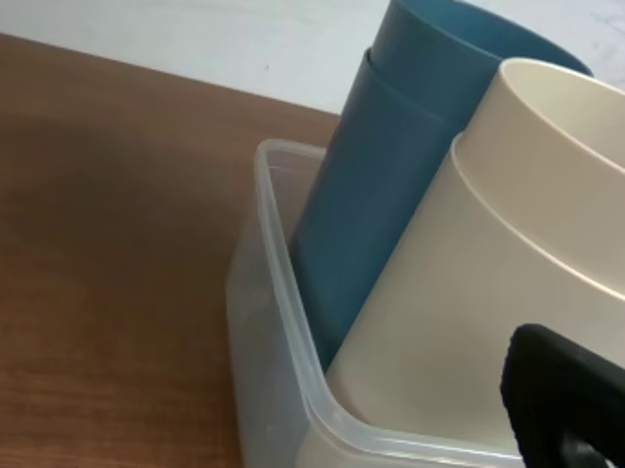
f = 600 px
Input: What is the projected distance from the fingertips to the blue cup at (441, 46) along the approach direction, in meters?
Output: 0.14 meters.
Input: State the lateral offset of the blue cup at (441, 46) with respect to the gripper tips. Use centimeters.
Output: 8 centimeters right.
